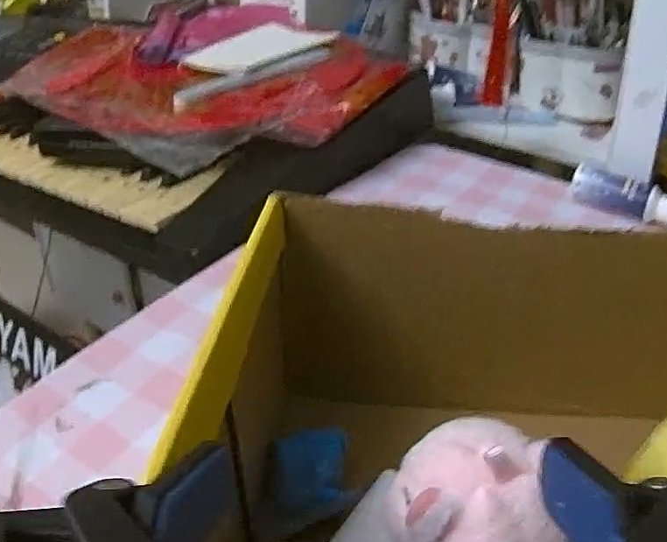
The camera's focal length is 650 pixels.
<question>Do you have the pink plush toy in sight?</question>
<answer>yes</answer>
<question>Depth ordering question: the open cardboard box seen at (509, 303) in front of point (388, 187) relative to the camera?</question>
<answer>yes</answer>
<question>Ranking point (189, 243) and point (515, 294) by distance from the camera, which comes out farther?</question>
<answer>point (189, 243)</answer>
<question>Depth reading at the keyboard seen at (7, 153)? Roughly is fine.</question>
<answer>611 mm</answer>
